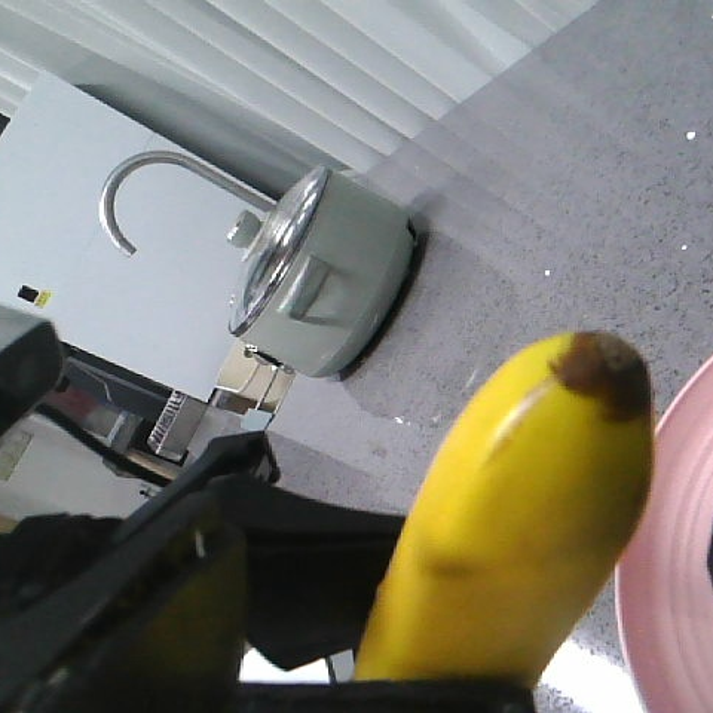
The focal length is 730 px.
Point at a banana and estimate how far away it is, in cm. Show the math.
Pixel: (523, 519)
Endpoints: (424, 479), (612, 565)
Apparent span = sqrt((612 - 424)**2 + (565 - 479)**2) = 207 px
Real span ~ 3.6 cm
Distance = focal length * real span / apparent span = 730 * 3.6 / 207 = 12.7 cm
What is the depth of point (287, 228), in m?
0.85
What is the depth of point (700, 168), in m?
0.47
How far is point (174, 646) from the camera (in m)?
0.10
